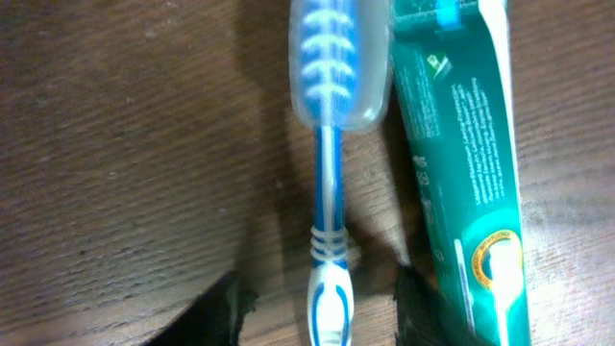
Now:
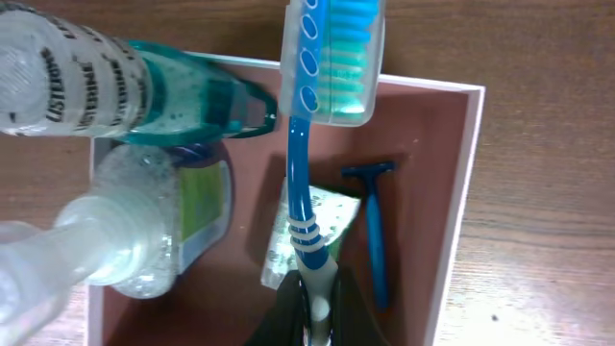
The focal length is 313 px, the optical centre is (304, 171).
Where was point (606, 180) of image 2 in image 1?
[196, 189]
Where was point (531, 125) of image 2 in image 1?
out of view
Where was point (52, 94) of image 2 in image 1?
out of view
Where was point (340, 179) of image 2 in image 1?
out of view
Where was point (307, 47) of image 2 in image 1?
out of view
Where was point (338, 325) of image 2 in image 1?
on the gripper
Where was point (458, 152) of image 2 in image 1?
out of view
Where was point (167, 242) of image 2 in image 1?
out of view
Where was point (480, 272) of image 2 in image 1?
out of view
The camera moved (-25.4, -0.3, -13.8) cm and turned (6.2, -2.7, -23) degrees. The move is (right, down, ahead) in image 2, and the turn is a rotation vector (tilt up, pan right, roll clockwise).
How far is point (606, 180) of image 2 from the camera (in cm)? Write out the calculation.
In image 1: (196, 189)
Lens distortion: small
Corrected for the turn = (196, 189) rotated by (-6.2, 2.7, 23) degrees = (206, 181)
Parallax in x = 206 - 606 = -400 px
Pixels from centre = 206 - 304 = -98 px
Depth = (focal length · move right - pixels from centre · move ahead) / parallax = (313 · (-25.4) - (-98) · (-13.8)) / (-400) = (-7950.2 - 1352.4) / (-400) = -9302.6 / (-400) = 23.3 cm
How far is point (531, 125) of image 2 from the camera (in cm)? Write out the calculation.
In image 1: out of view, so can't triangulate
Depth ≈ 23.1 cm
